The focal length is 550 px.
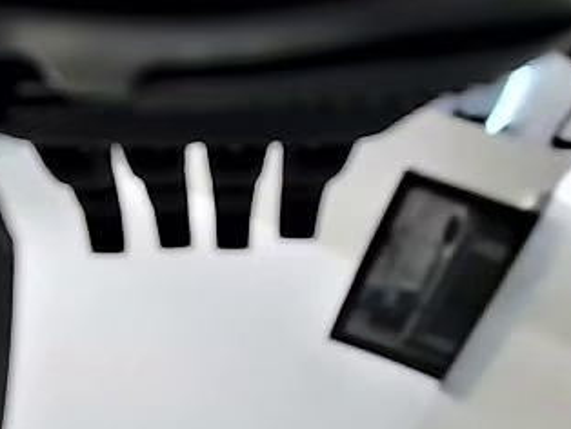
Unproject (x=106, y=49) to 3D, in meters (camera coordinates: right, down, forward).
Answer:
(-0.019, -0.017, 0.057)

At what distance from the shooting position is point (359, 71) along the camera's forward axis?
0.067 metres

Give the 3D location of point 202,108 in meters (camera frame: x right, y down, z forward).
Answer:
(-0.011, -0.014, 0.072)

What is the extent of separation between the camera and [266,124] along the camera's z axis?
0.077 metres

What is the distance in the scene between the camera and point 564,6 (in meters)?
0.064

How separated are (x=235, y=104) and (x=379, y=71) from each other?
18 mm

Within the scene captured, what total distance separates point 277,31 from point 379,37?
1.1cm

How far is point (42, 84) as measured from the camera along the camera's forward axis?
0.209 ft

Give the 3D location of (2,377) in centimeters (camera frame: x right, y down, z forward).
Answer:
(-4.1, 2.3, 7.3)

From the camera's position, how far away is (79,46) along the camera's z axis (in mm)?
57

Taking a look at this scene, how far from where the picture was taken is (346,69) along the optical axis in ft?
0.216

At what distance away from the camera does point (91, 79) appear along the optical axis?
0.203 ft

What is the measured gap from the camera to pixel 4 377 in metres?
0.074

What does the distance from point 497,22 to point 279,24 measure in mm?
24

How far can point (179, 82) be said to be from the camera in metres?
0.065
